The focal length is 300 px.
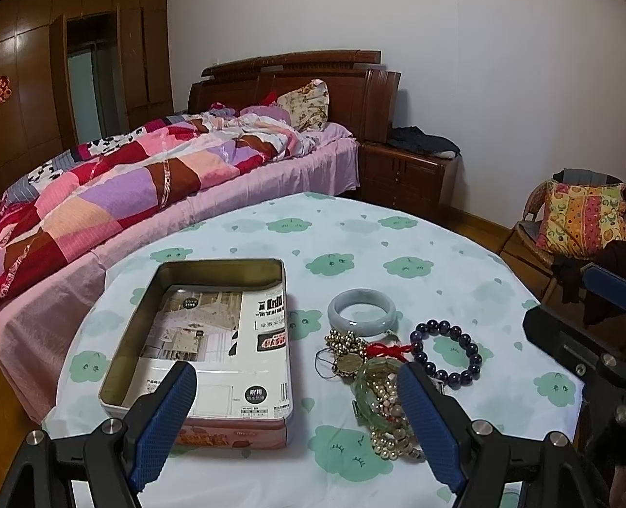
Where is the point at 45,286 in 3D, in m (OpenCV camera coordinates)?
(-0.715, 0.065, 0.558)

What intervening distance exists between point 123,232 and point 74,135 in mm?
2342

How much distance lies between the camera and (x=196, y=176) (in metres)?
1.010

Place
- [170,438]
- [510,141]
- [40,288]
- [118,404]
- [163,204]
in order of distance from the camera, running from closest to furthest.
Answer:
1. [170,438]
2. [118,404]
3. [40,288]
4. [163,204]
5. [510,141]

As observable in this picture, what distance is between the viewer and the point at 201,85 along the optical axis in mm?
2416

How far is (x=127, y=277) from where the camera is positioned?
35.5 cm

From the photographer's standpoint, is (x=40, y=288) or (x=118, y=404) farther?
(x=40, y=288)

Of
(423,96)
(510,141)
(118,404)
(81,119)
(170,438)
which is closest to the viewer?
(170,438)

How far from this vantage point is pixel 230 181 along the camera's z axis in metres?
1.122

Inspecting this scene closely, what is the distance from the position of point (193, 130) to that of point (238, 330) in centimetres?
141.7

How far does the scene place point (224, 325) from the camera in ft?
0.986

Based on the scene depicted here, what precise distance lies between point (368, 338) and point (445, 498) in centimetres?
17.5

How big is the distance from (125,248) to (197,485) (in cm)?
78.4

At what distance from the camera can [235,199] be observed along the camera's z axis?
1077 millimetres

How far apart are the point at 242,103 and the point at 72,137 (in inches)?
67.96

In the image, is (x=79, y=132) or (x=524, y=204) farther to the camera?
(x=79, y=132)

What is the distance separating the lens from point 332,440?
198mm

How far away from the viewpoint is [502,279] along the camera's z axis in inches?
14.08

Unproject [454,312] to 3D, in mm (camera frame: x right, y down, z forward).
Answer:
(168, 65, 319)

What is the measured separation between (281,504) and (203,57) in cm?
339.4

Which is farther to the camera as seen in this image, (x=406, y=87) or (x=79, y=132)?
(x=79, y=132)

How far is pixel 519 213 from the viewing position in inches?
62.04

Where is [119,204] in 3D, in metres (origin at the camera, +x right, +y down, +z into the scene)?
(-0.594, -0.170, 0.777)
